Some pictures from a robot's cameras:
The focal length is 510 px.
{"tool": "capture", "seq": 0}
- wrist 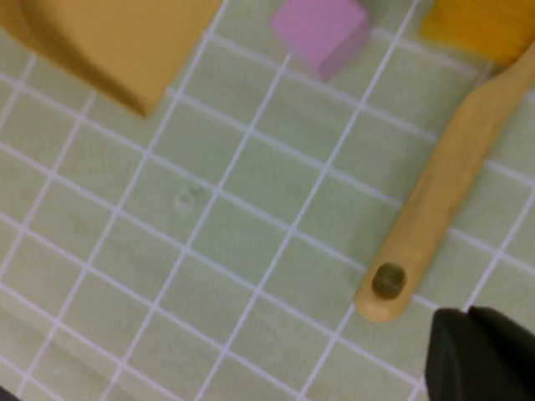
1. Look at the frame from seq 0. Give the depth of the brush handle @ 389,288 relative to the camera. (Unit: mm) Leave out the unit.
271
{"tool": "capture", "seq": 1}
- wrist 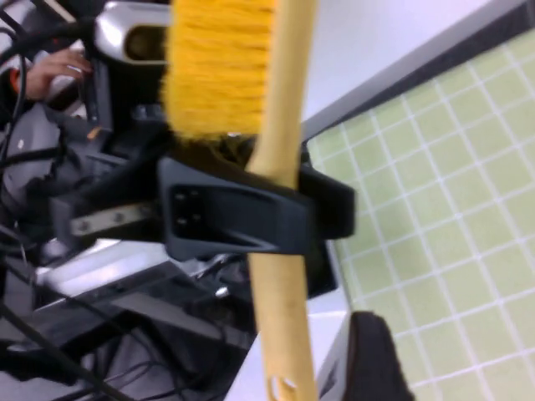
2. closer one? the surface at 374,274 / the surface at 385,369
surface at 385,369
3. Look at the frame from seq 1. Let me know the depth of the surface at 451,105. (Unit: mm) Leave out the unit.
544
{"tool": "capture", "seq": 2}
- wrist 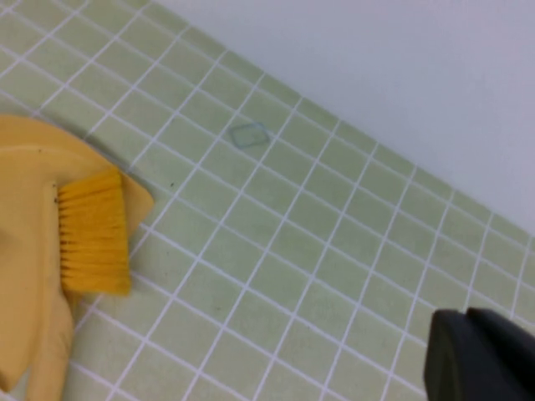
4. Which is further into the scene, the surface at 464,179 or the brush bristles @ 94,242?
surface at 464,179
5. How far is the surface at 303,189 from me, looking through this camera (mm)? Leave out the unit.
517
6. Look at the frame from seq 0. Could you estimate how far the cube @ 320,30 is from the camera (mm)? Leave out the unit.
274
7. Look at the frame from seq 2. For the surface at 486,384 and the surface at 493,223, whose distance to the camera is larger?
surface at 493,223
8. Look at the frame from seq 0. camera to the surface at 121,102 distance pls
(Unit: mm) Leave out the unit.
302
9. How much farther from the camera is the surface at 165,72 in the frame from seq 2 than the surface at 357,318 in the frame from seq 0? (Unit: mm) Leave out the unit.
255
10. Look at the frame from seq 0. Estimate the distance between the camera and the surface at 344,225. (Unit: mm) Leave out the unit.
272
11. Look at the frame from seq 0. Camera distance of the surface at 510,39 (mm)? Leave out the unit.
261
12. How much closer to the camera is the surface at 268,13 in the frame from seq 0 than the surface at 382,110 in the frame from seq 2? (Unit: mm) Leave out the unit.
250
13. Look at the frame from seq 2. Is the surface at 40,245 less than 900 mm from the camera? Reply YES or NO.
YES.
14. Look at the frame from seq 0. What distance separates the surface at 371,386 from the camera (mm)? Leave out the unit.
271
